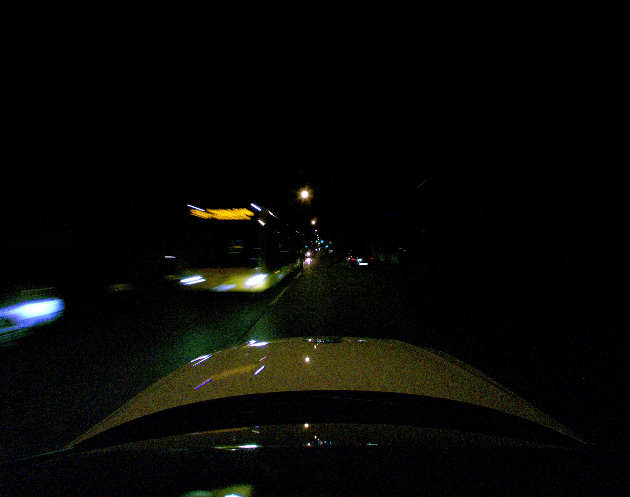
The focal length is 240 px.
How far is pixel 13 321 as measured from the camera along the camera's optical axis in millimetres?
3868

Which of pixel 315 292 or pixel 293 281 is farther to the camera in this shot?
pixel 293 281

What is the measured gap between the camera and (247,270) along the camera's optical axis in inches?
304

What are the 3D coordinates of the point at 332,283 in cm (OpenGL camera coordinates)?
(58, -162, -1066)

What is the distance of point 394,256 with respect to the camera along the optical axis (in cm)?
1896

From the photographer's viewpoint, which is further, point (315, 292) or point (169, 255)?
point (169, 255)

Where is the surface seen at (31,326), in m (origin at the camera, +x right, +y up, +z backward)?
(-5.05, -1.37, -4.13)

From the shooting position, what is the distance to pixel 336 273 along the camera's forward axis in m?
14.5

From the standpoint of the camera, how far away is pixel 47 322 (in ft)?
14.5

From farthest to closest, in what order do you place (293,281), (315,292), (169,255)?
1. (169,255)
2. (293,281)
3. (315,292)

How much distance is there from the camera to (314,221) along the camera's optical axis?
195 ft

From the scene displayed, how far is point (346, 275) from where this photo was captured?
13483mm

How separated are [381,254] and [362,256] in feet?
27.1

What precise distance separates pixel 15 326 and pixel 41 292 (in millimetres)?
628

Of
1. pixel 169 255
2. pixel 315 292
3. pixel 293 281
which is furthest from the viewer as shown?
pixel 169 255

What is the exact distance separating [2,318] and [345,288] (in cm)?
812

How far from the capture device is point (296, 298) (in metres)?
7.37

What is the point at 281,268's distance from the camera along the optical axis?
10.4 metres

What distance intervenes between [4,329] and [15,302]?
0.42 metres

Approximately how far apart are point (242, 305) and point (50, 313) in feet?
12.0

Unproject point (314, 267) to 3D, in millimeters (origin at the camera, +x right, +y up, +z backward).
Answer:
(-405, -1707, -20367)

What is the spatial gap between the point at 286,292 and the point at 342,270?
8.46 m
